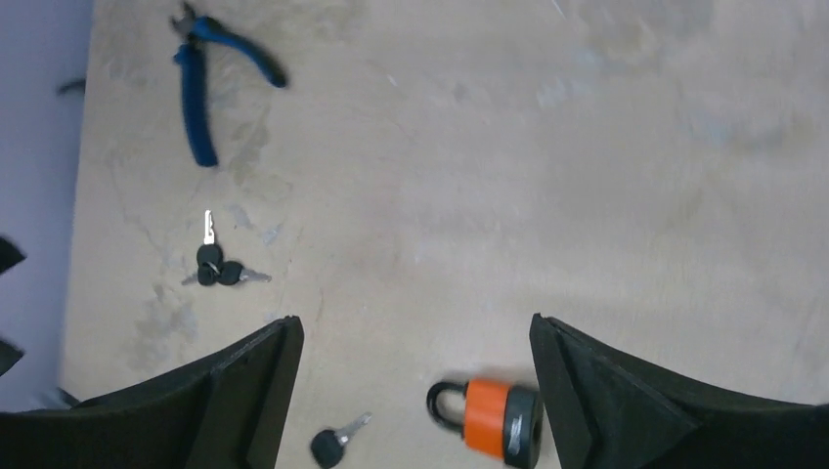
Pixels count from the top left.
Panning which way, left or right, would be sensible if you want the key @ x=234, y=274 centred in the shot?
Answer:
Left.
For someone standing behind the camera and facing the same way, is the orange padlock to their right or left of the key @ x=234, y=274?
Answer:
Right.
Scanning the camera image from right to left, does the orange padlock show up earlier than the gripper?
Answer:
Yes.
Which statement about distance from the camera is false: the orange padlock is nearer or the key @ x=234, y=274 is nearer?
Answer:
The key is nearer.
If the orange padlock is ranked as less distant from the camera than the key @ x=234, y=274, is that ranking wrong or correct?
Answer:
Correct.
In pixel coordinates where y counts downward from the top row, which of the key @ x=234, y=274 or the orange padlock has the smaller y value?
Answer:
The key.
